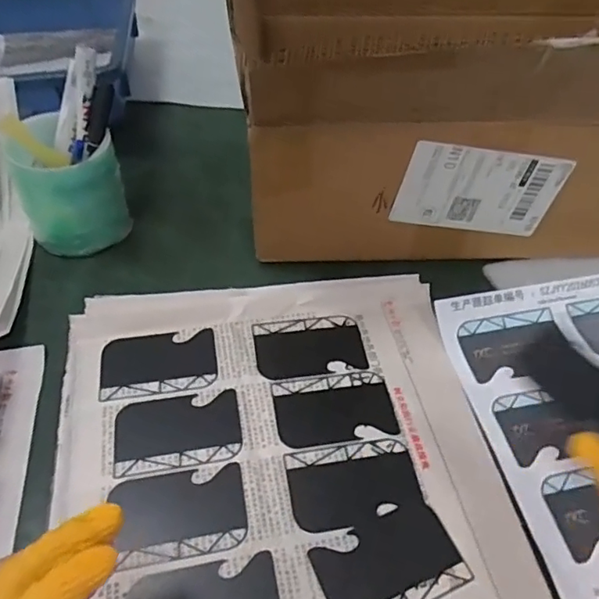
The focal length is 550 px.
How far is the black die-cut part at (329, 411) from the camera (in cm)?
38.9
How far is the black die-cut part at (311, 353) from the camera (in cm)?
42.8
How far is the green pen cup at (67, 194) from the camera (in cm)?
45.4
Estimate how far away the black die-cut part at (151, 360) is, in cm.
41.3
